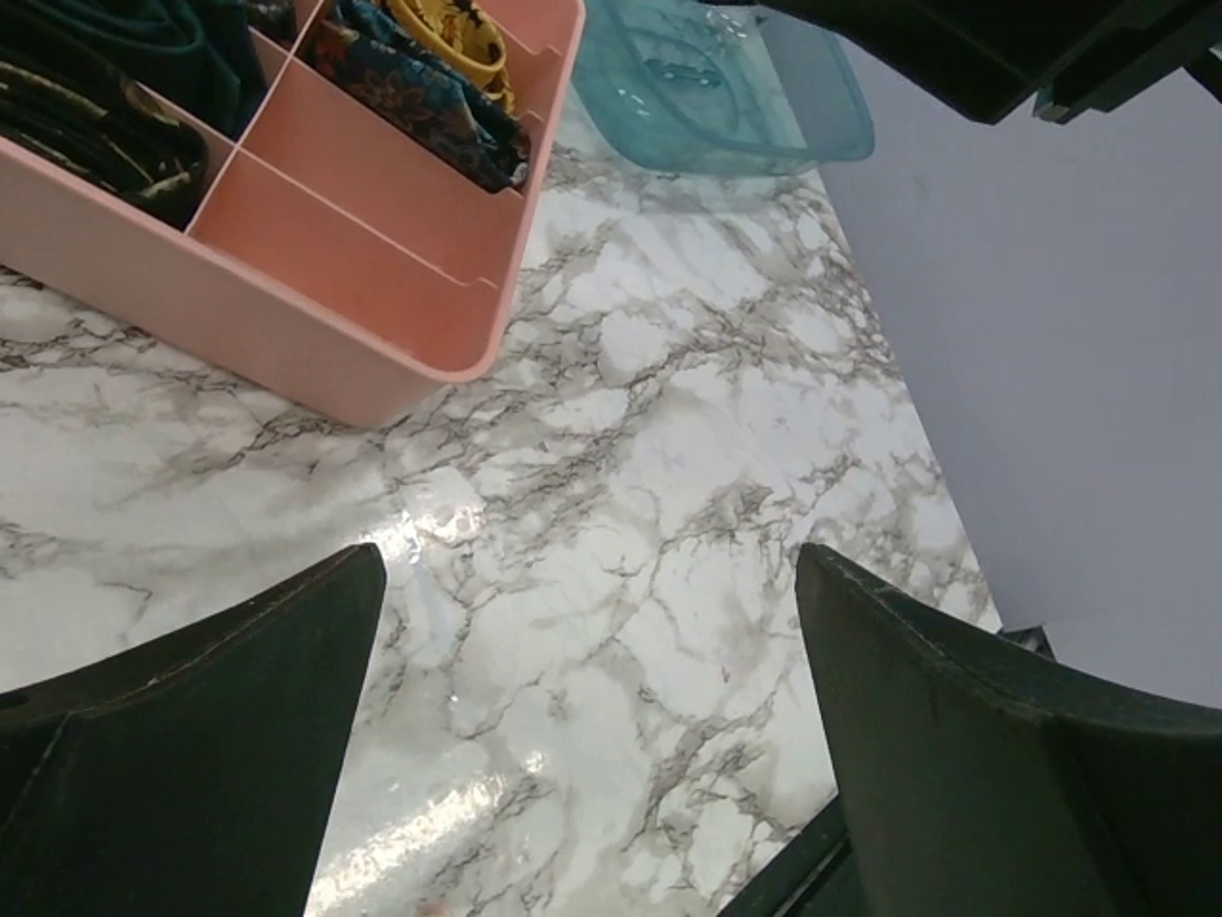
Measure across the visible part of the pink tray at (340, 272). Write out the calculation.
True size ~ 14.7 cm
Edge pixels: (292, 50), (292, 398)
Size in pixels = 398 - 50 = 348 px
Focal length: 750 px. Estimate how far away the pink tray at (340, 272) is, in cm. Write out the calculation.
Depth = focal length * true size / size in pixels = 750 * 14.7 / 348 = 31.7 cm
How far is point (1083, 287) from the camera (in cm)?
68.6
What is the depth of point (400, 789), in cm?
31.7
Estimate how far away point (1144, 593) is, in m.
0.70
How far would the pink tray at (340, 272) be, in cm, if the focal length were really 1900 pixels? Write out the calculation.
Depth = focal length * true size / size in pixels = 1900 * 14.7 / 348 = 80.3 cm
